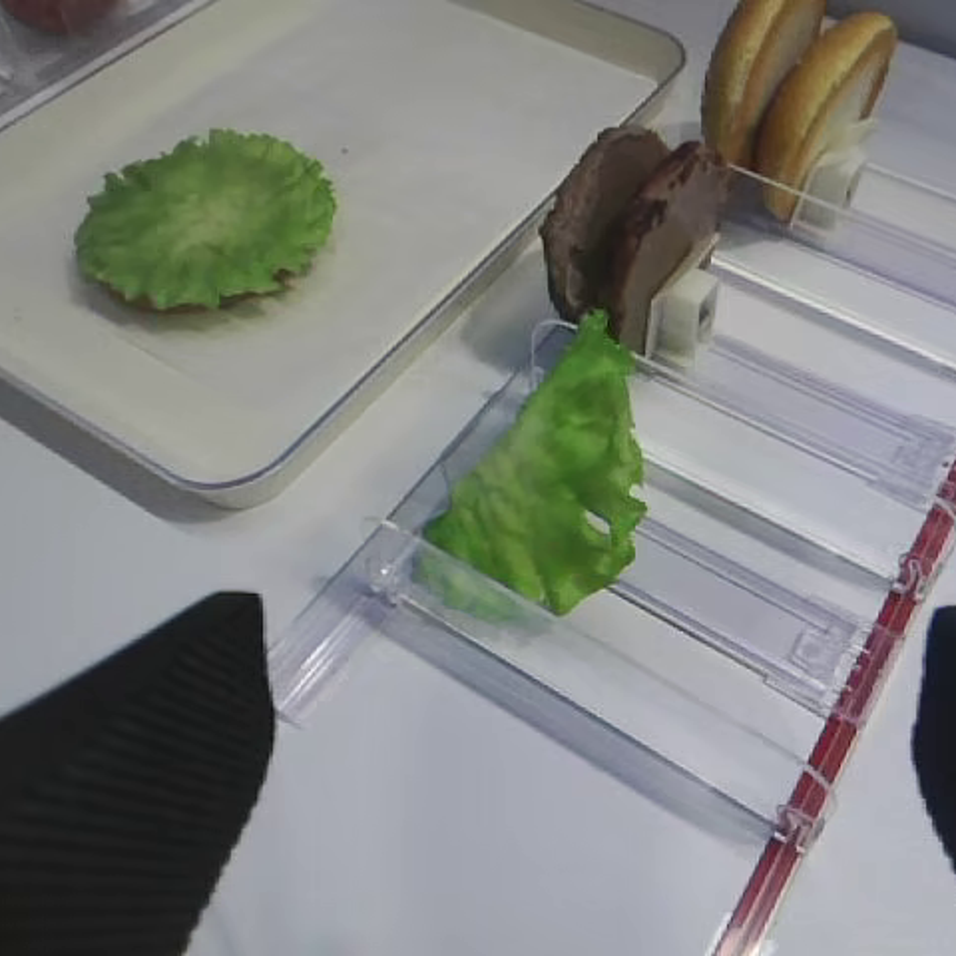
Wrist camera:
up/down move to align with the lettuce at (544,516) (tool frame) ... Down: 7.4 cm.
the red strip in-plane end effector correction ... Right: 5.7 cm, down: 16.7 cm.
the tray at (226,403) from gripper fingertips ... 33.3 cm.
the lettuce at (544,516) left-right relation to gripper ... Left.
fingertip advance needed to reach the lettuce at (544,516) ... 19.1 cm.
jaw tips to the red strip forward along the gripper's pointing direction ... 13.7 cm.
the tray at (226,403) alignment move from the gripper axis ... Left: 15.9 cm, down: 6.6 cm.
